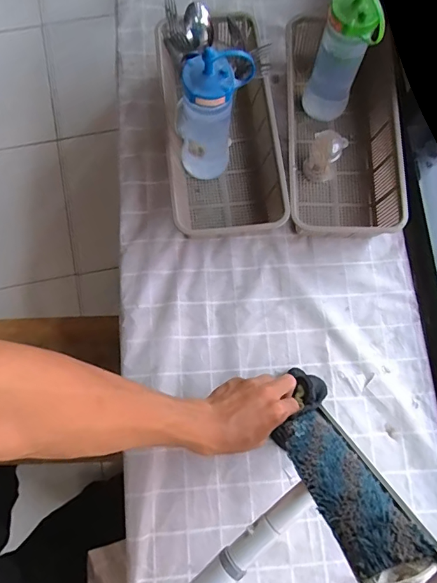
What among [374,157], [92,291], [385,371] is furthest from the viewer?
[92,291]

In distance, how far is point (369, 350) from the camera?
0.59m

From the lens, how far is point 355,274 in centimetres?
62.2

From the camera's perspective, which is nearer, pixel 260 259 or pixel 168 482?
pixel 168 482

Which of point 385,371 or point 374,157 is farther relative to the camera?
point 374,157

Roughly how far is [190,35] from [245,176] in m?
0.20

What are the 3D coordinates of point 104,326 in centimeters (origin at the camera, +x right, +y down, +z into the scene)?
(-24.0, 7.3, 92.6)

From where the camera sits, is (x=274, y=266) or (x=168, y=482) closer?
(x=168, y=482)

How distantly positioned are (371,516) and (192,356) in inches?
12.08

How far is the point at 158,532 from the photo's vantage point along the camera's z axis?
52.6cm

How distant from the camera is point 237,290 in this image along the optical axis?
2.016 feet

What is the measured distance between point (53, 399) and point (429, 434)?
0.47 meters

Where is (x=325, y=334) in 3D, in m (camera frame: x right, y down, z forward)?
(0.144, 0.058, 0.598)

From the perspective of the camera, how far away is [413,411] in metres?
0.57

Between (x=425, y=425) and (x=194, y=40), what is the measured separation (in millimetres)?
578

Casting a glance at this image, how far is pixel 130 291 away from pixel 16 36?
152.9 cm

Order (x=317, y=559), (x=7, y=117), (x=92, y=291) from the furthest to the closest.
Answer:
(x=7, y=117) > (x=92, y=291) > (x=317, y=559)

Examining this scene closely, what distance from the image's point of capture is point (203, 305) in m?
0.61

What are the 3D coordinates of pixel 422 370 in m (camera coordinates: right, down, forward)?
(0.269, 0.105, 0.584)

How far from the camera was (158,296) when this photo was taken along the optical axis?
604mm

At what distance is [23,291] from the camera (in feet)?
4.54

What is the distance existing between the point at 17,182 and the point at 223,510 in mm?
1390

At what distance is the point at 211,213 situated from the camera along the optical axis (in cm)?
63.6
